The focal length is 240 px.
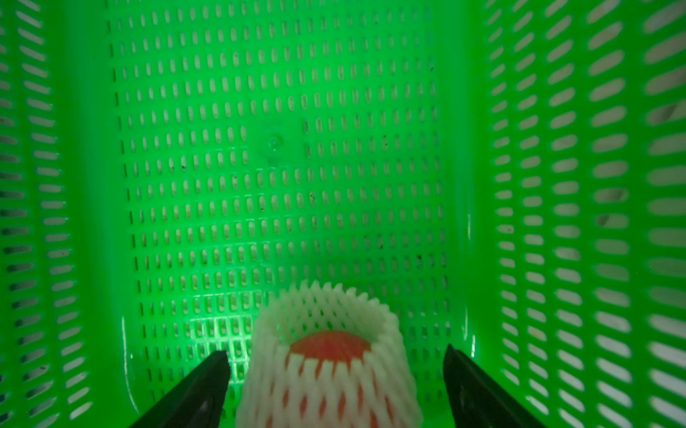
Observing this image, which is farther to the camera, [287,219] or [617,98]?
[287,219]

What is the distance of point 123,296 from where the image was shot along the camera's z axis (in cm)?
14.4

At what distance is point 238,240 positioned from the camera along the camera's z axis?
0.465ft

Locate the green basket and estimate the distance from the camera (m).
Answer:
(274, 141), 0.138 m

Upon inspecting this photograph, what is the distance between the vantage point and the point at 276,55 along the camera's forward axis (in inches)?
5.36

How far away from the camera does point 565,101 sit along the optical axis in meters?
0.094

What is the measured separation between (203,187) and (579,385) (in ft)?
0.653

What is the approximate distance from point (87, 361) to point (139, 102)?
0.139 meters

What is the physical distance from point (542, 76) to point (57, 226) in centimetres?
24.0

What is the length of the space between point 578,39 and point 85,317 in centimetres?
25.9

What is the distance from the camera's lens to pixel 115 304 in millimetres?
143

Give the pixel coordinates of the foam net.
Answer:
(327, 315)

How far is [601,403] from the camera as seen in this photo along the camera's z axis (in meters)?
0.090

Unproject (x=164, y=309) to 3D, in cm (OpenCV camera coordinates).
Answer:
(-10.4, 4.8, 14.5)

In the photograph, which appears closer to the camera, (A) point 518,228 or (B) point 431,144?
(A) point 518,228

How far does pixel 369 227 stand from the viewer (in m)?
0.140

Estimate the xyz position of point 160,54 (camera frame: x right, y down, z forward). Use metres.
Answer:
(-0.100, -0.090, 0.137)

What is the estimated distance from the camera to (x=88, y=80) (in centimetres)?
13.6

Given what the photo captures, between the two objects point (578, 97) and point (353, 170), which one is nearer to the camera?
point (578, 97)
